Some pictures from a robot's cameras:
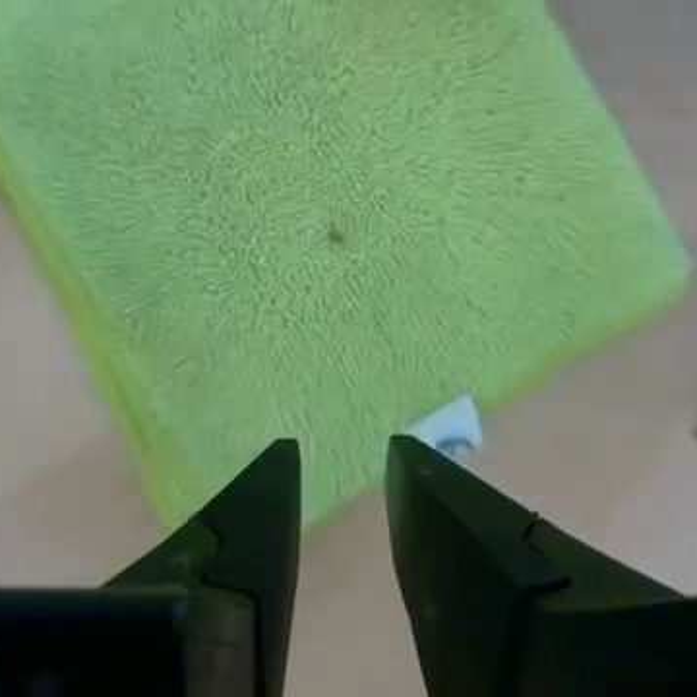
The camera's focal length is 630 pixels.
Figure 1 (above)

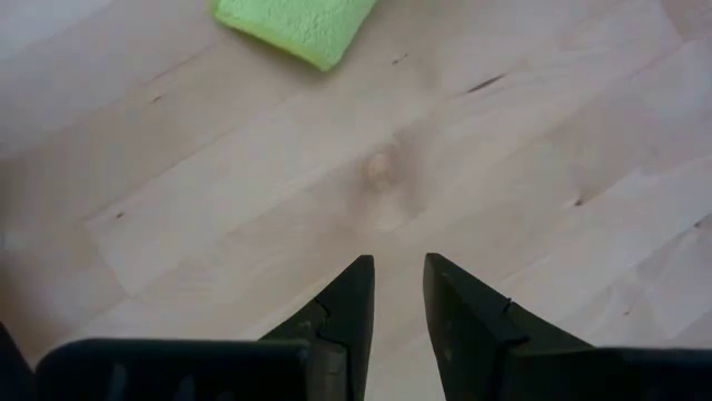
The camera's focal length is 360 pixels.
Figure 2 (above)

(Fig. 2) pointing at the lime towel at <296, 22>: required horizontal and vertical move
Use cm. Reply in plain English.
4.4 cm left and 8.1 cm up, then it's aligned.
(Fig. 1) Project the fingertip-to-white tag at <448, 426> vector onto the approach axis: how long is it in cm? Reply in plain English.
Approximately 5.2 cm.
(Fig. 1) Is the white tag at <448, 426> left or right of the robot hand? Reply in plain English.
The white tag at <448, 426>? right.
